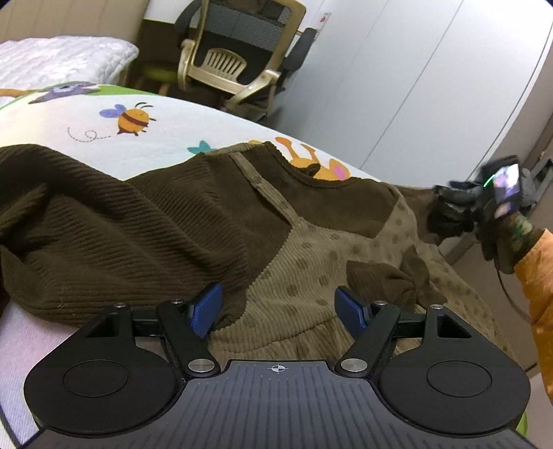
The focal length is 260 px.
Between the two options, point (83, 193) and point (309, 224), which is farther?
point (309, 224)

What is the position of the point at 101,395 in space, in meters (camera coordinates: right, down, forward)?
(-0.041, 0.039, 0.041)

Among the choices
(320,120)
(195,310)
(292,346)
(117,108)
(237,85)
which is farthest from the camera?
(320,120)

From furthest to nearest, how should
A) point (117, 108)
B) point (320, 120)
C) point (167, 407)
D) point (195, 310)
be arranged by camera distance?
point (320, 120) → point (117, 108) → point (195, 310) → point (167, 407)

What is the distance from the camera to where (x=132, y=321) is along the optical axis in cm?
8.1

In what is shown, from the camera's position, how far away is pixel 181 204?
161 mm

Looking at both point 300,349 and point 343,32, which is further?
point 343,32

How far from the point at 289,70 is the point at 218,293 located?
1021 mm

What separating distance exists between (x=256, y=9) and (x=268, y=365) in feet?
4.03

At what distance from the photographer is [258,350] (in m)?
0.13

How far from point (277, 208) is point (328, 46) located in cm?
130.4

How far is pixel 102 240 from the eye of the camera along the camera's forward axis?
118 mm

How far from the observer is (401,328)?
8.7 centimetres

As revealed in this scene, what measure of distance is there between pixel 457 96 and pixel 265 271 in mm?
863

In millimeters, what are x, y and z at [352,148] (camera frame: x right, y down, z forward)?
(308, -335, 1020)

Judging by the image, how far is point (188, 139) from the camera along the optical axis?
0.28 meters

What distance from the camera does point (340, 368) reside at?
60 millimetres

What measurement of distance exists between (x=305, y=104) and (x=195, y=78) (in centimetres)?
59.3

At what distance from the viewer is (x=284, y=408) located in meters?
0.05

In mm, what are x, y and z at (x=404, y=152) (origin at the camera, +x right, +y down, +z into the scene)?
(443, -269, 815)

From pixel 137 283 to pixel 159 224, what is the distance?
38 mm

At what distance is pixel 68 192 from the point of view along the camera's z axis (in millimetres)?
114
